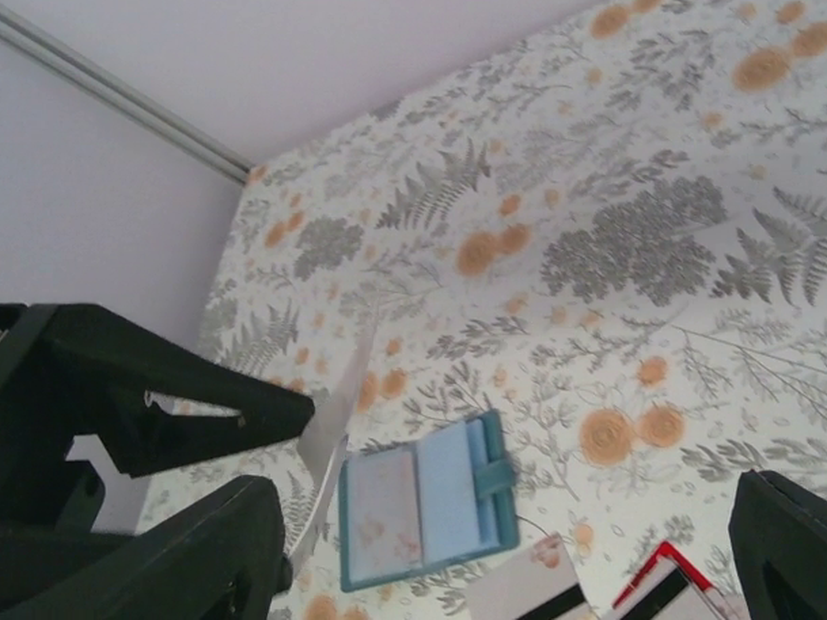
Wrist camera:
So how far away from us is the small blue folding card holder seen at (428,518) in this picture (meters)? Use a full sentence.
The distance from the camera to the small blue folding card holder seen at (428,518) is 0.442 m.

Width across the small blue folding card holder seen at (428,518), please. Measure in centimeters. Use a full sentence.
The real width of the small blue folding card holder seen at (428,518) is roughly 10.2 cm.

